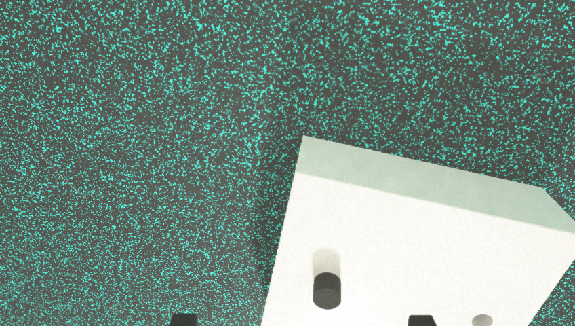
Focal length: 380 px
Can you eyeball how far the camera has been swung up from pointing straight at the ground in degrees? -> 27
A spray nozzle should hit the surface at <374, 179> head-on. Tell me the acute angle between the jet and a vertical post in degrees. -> 90
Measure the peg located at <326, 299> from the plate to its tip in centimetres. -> 1.1
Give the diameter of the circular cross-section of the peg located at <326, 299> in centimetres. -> 1.4
